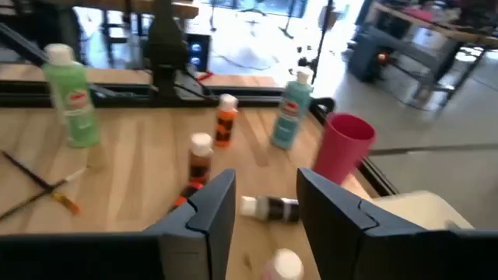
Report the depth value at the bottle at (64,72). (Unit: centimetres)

34.9cm

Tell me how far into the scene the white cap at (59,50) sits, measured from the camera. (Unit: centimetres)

34.3cm

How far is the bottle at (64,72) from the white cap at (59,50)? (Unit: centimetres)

2.9cm

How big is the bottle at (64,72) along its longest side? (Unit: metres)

0.164m

